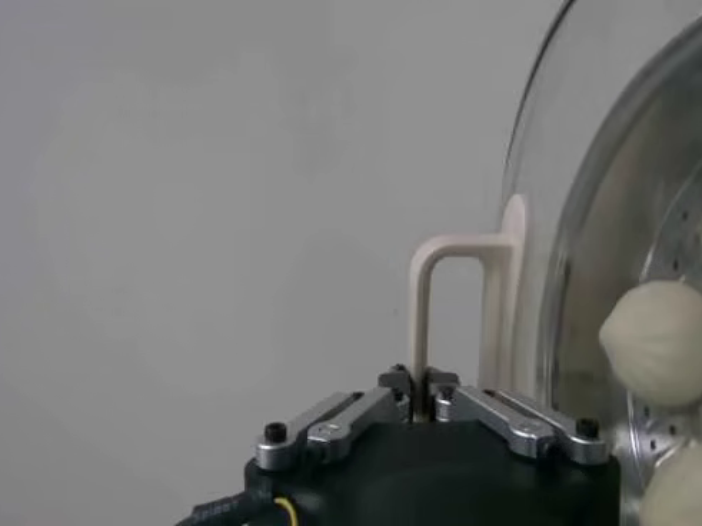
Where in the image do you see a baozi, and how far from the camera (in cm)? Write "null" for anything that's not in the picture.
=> (659, 342), 25.8 cm
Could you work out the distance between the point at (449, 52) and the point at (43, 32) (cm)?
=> 43.5
